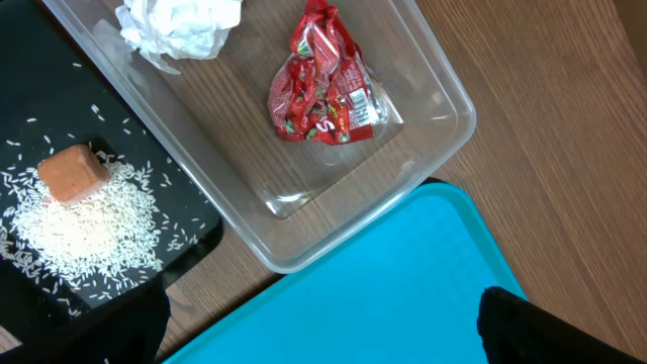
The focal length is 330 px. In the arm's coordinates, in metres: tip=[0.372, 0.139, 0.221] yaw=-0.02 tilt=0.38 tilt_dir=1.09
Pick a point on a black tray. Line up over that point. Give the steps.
Black tray: pixel (53, 90)
Going straight down, the gripper lands at: (281, 191)
Error right in the image: about -0.191 m
Error up in the image: about 0.087 m
Image right, in the arm's axes = (cos(yaw), sin(yaw)) = (cos(-0.02), sin(-0.02)) = (1.000, -0.020)
Image up, in the arm's axes = (-sin(yaw), cos(yaw)) = (0.020, 1.000)
Move = error right * image right + error up * image up = -0.191 * (1.000, -0.020) + 0.087 * (0.020, 1.000) = (-0.189, 0.091) m
Goal = tip + move = (0.372, 0.139) + (-0.189, 0.091) = (0.183, 0.230) m
Distance to move = sqrt((-0.189)^2 + 0.091^2) = 0.210 m
Already lined up (within 0.02 m)? 0.210 >= 0.02, so no
